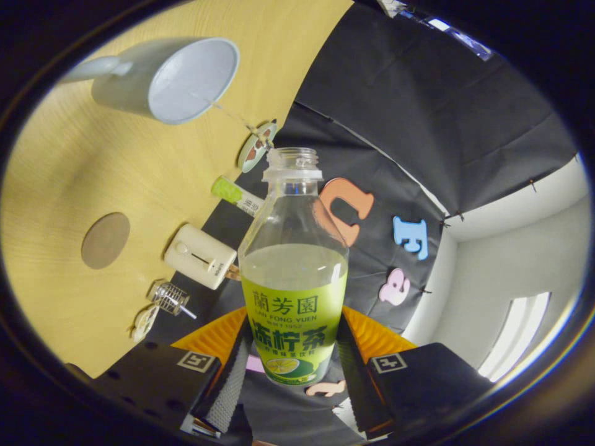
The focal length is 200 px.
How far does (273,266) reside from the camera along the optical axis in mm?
91

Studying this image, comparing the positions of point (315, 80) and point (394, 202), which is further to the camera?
point (394, 202)

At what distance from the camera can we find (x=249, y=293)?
9.8 centimetres

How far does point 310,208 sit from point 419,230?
1.26 meters

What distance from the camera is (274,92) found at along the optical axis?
1.627 feet

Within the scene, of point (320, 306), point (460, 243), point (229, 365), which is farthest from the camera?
point (460, 243)

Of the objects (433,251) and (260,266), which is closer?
(260,266)

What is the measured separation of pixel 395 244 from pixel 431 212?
0.47 metres

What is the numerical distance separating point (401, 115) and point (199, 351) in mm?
1120

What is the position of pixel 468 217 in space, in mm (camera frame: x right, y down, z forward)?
(1595, -75, 1340)

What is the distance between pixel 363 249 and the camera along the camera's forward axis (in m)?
0.94

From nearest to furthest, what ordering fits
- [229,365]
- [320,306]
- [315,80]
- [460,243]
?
1. [229,365]
2. [320,306]
3. [315,80]
4. [460,243]

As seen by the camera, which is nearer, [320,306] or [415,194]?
[320,306]

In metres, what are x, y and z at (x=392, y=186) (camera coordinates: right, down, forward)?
(0.537, -0.243, 1.031)

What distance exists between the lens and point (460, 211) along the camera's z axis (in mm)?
1113

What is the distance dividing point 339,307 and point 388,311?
1.14m

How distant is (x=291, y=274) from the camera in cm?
8.9

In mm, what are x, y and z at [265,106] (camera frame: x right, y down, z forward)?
(-101, -425, 525)

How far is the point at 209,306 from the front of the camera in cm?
66.1

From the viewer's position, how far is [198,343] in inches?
3.12

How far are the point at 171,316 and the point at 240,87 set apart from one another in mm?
904

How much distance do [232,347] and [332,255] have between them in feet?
0.26

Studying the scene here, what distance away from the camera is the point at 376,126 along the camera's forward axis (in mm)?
860
